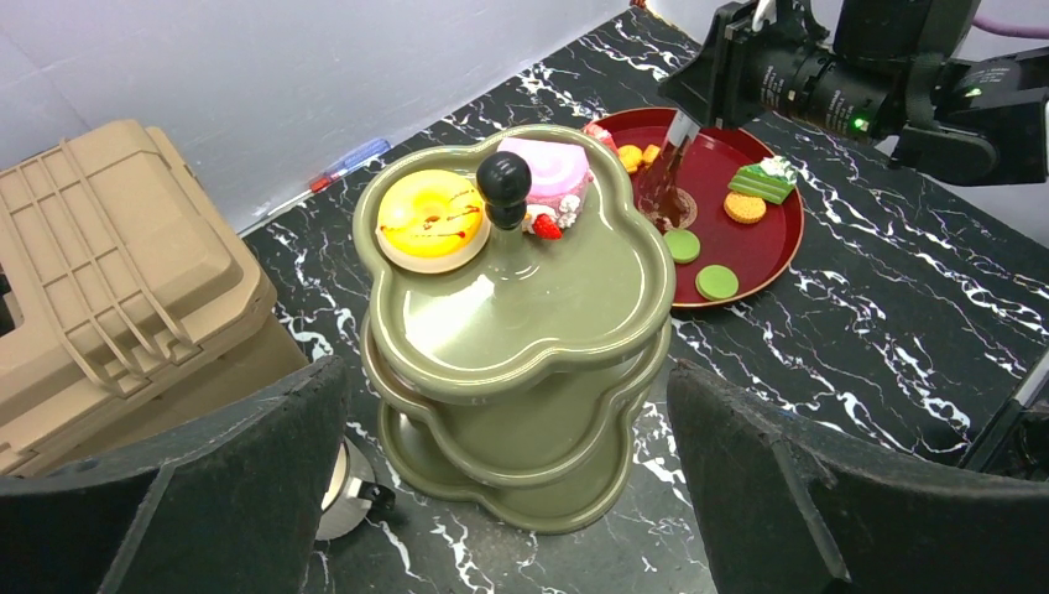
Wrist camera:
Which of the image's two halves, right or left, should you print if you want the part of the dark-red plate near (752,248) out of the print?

left

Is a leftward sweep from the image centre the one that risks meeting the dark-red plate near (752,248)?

no

